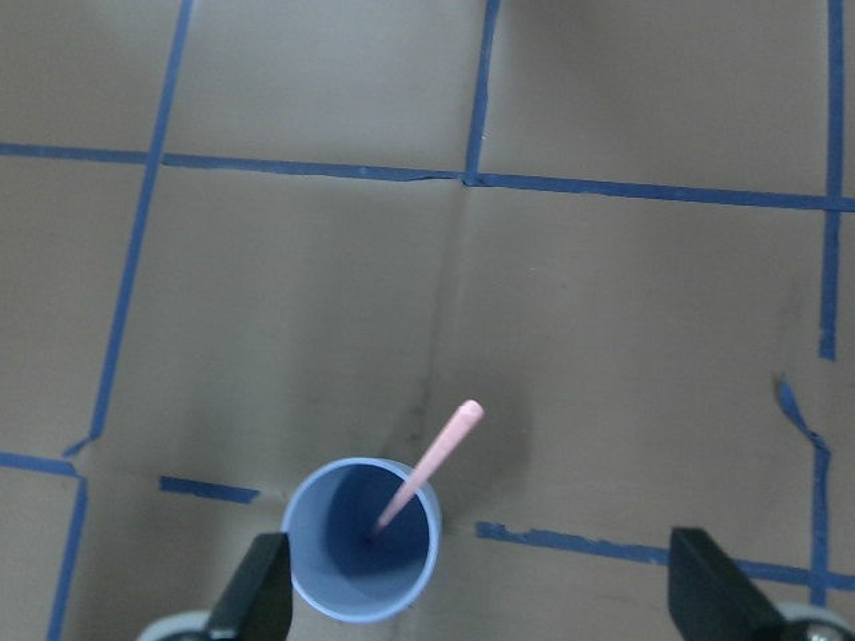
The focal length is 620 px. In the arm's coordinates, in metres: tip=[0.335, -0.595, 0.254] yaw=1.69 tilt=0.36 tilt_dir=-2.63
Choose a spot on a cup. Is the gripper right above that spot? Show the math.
Cup: at (361, 580)
Spot straight below the gripper: (508, 501)
Offset right in the image: about -0.083 m
Offset up in the image: about -0.040 m
Image right, in the arm's axes = (cos(yaw), sin(yaw)) = (cos(1.69), sin(1.69)) = (-0.119, 0.993)
Image up, in the arm's axes = (-sin(yaw), cos(yaw)) = (-0.993, -0.119)
Move = offset right * image right + offset up * image up = -0.083 * (-0.119, 0.993) + (-0.040) * (-0.993, -0.119) = (0.050, -0.078) m
Target = tip + move = (0.335, -0.595) + (0.050, -0.078) = (0.385, -0.673) m
Distance to move = sqrt(0.050^2 + (-0.078)^2) = 0.093 m
Lined up (within 0.02 m)? 0.093 >= 0.02, so no
